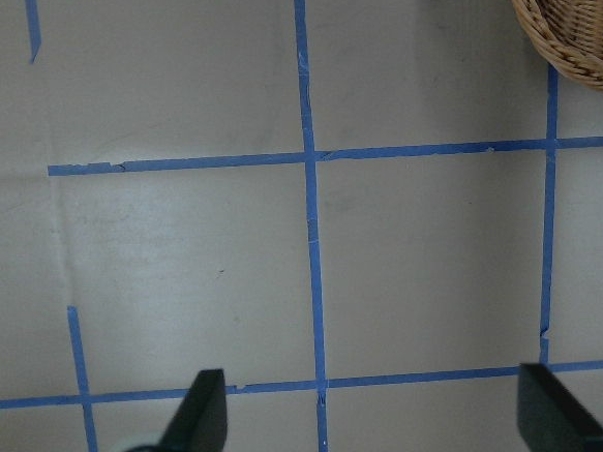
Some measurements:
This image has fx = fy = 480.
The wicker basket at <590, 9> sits 425 millimetres from the gripper's fingertips.
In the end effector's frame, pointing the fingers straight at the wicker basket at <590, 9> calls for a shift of 222 millimetres right and 209 millimetres up.
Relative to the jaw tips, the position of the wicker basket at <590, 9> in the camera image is higher.
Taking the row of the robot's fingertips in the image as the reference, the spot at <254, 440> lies below it.
